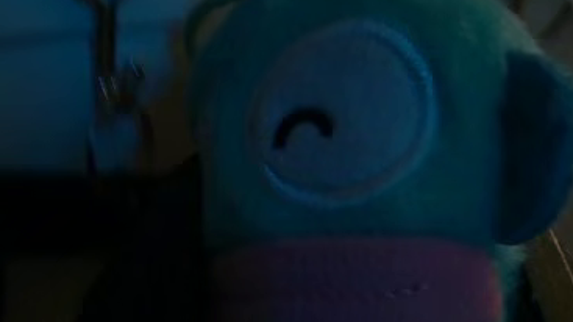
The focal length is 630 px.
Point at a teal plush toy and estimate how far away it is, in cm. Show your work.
Location: (387, 128)
Edges: (205, 186), (570, 186)
Apparent size = 570 - 205 = 365 px
Real size ≈ 4.3 cm
Depth = focal length * real size / apparent size = 630 * 4.3 / 365 = 7.4 cm
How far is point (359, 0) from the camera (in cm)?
7.8
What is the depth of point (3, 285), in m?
0.122
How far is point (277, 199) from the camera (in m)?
0.075
